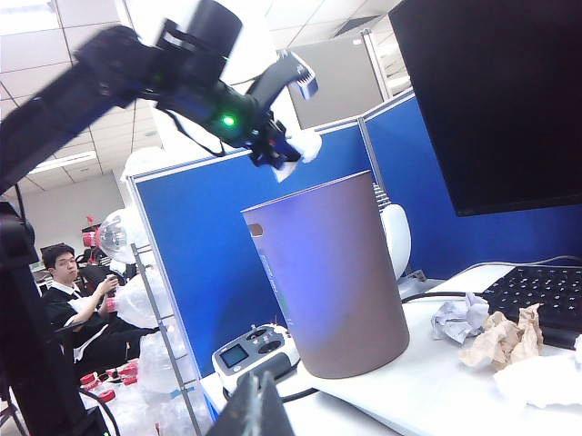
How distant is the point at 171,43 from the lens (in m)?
0.422

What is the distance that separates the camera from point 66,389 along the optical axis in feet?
1.513

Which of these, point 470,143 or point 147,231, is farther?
point 147,231

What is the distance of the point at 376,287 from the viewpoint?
0.547 meters

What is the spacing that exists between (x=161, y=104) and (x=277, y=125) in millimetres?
136

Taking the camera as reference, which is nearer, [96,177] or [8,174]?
[8,174]

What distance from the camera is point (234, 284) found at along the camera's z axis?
2.973 ft

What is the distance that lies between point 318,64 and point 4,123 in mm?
2026

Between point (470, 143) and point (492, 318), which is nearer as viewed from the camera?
point (492, 318)

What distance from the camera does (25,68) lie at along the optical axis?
3280mm

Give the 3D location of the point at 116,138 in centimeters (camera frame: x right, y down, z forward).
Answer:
(-210.3, -91.7, 486.7)

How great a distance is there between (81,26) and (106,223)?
200.1cm

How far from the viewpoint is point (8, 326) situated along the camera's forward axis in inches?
17.41

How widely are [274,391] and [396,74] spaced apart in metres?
5.780

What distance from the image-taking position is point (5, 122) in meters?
0.433

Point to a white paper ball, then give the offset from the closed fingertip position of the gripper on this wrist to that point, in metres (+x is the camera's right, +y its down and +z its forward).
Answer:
(305, 146), offset (0.020, -0.125, 0.424)

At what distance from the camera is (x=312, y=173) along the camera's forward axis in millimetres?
1021

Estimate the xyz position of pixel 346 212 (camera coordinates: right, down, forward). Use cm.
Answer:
(6.3, -0.6, 52.2)
